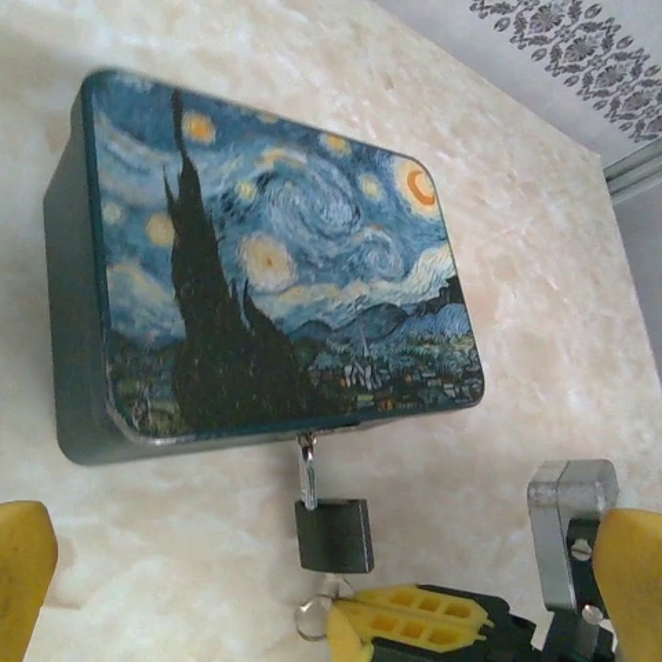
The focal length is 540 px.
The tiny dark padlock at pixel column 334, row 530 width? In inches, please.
Around 1.2 inches, I'd say.
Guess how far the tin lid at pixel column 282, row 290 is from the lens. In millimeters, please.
Depth: 198 millimeters.
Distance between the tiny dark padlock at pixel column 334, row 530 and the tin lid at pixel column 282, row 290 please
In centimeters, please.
Straight line: 10.2 centimeters.
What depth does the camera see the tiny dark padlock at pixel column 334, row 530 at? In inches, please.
Estimated at 8.8 inches.
